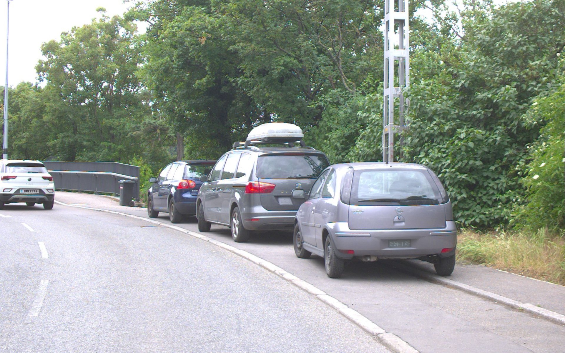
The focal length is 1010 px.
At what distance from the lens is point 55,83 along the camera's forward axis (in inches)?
2211

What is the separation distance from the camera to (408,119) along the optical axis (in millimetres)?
17295

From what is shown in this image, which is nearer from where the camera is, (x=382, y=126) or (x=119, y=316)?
(x=119, y=316)

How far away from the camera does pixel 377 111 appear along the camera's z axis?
19.9 metres

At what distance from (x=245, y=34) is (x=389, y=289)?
10311 mm

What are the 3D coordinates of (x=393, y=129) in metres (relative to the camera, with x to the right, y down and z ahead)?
(1.93, -0.74, 17.18)

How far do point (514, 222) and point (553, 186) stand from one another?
2.35 metres

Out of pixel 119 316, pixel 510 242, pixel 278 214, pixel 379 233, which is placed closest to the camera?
pixel 119 316

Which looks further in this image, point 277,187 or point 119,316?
point 277,187

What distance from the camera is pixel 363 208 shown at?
40.0ft

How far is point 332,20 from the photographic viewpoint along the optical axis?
24.0m

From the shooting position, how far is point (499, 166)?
15.4 m

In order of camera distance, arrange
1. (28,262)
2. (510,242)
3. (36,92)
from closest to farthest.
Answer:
(510,242)
(28,262)
(36,92)

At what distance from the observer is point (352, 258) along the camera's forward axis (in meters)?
12.2

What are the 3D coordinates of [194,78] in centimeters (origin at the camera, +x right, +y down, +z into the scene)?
(-231, -251, 2697)

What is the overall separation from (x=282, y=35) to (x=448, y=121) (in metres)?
5.75

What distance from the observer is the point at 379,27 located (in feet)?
81.1

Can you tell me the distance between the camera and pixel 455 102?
16.7 meters

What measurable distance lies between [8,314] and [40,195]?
68.7ft

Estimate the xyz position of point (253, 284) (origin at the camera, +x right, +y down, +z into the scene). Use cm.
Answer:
(-34, 136, 1246)

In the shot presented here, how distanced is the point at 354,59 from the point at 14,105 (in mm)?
35211

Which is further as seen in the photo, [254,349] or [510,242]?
[510,242]

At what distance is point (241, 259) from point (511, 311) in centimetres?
604
